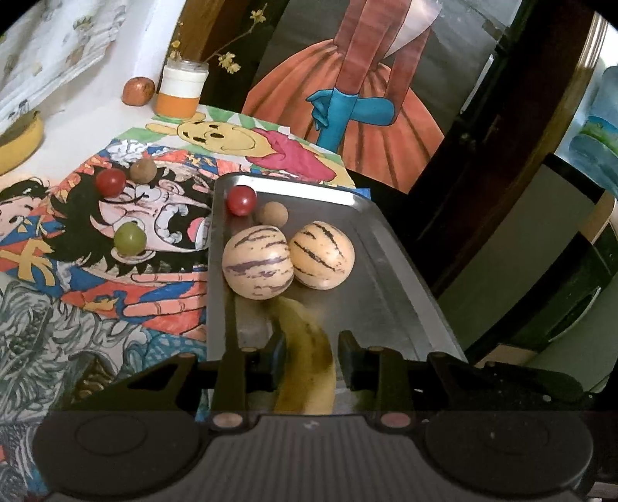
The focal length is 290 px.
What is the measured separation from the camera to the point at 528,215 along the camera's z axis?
0.58m

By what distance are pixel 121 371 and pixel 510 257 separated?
0.80 meters

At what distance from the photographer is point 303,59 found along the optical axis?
2.012 feet

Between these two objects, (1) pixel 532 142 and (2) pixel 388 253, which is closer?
(2) pixel 388 253

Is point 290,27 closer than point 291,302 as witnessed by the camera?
No

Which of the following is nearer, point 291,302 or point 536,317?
point 291,302

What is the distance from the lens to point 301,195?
0.34 meters

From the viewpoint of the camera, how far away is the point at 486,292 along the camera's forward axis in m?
0.67

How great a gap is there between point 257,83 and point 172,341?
738 mm

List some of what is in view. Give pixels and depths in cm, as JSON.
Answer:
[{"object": "orange skirt", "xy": [371, 146], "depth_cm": 79.9}, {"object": "cartoon-print table cover", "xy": [97, 270], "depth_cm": 16.0}, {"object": "tray", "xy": [386, 278], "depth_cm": 28.1}, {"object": "small brown fruit", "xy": [272, 214], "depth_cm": 26.8}, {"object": "jar", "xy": [182, 93], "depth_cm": 38.2}, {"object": "red cherry tomato", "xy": [241, 200], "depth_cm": 26.5}]

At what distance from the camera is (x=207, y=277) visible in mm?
190

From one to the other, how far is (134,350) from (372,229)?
28.4cm

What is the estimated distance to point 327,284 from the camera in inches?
8.60

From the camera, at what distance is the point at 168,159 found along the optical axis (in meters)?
0.30

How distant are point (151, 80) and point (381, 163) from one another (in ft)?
2.25

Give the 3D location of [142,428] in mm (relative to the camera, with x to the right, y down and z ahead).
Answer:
(-39, 37, 50)

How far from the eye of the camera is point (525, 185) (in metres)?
0.60

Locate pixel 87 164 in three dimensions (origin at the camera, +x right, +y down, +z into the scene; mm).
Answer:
(-252, -116, 233)
